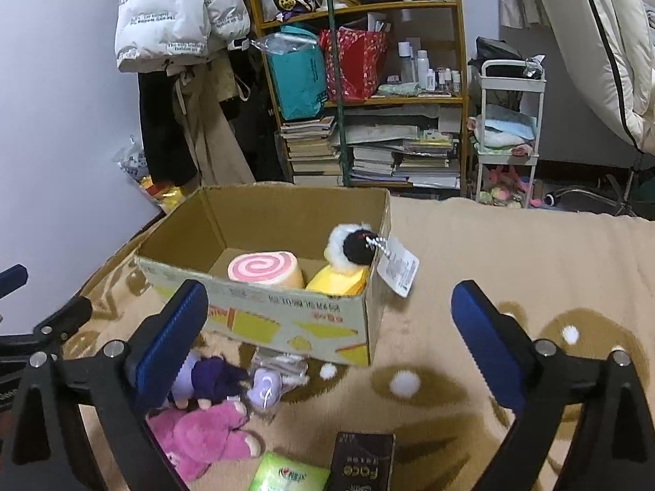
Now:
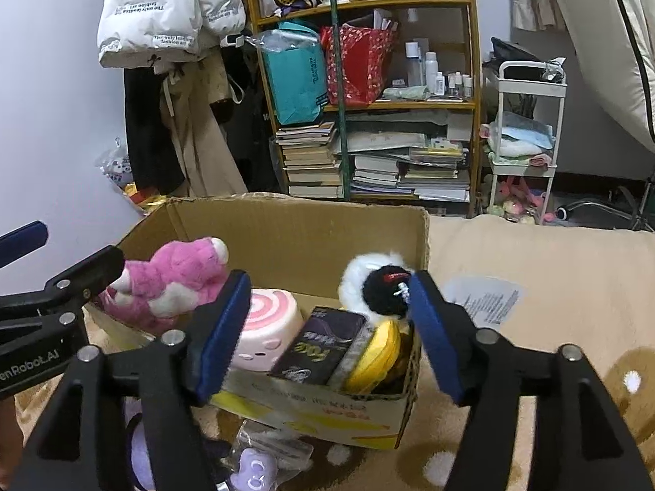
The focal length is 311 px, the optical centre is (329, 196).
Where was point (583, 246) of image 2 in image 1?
[539, 224]
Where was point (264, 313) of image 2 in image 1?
[273, 268]
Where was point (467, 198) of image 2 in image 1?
[458, 185]
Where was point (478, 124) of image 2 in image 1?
[466, 117]
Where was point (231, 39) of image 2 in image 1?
[237, 43]
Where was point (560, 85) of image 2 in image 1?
[539, 81]
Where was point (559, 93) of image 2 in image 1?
[538, 88]
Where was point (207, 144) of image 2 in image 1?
[217, 139]
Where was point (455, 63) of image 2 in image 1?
[446, 59]
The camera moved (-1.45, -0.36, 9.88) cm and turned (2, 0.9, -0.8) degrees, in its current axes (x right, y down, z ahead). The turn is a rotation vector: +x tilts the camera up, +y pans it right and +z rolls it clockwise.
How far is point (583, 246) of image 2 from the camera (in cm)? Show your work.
Match in image 1: (539, 224)
Lens distortion: too large to triangulate
Depth: about 29.2 cm
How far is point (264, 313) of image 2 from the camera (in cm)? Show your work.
Match in image 1: (273, 268)
Lens distortion: too large to triangulate
Depth: about 22.0 cm
